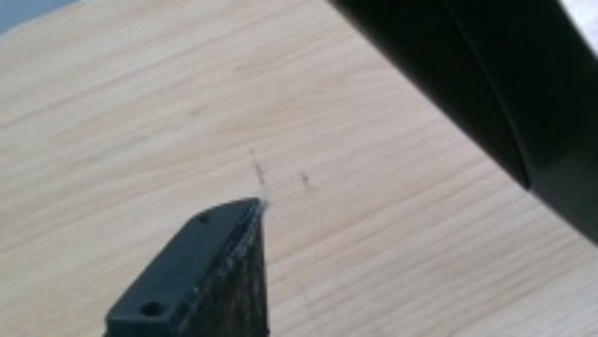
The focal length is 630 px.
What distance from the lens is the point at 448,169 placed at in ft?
0.99

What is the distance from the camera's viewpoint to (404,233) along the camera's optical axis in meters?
0.28

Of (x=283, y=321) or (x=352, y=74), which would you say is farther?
(x=352, y=74)

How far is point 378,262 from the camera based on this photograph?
0.28m

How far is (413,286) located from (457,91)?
6.75 inches

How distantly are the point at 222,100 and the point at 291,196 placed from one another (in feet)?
0.33

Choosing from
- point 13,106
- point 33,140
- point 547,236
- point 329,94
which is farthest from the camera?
point 13,106

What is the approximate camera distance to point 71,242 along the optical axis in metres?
0.34

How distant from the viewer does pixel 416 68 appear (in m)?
0.10

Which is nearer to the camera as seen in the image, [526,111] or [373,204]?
[526,111]

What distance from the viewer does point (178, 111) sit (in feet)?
1.30

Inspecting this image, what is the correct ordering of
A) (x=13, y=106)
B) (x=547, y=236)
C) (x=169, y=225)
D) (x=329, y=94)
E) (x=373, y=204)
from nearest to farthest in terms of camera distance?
(x=547, y=236) → (x=373, y=204) → (x=169, y=225) → (x=329, y=94) → (x=13, y=106)

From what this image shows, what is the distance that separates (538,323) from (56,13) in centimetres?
45.2

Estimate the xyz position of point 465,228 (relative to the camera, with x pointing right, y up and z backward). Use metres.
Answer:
(0.075, -0.027, -0.274)

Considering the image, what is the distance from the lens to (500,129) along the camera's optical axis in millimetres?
107

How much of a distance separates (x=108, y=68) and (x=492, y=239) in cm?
30.0

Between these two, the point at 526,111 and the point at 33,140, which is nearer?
the point at 526,111

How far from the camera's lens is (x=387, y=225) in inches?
11.34

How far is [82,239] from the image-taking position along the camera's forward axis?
0.34 meters

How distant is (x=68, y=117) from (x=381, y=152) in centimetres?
21.5

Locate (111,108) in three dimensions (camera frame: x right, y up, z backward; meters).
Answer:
(-0.115, 0.037, -0.419)

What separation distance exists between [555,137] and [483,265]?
0.524 ft

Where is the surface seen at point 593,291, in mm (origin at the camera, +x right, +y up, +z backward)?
(116, -49, -233)
